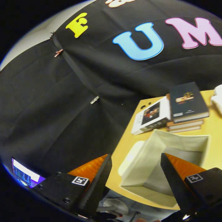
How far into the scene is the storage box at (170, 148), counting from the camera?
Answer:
13.4 inches
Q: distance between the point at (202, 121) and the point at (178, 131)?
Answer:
5.2 inches
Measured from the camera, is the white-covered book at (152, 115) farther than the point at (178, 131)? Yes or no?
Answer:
yes
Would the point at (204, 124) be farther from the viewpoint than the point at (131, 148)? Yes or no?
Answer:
no
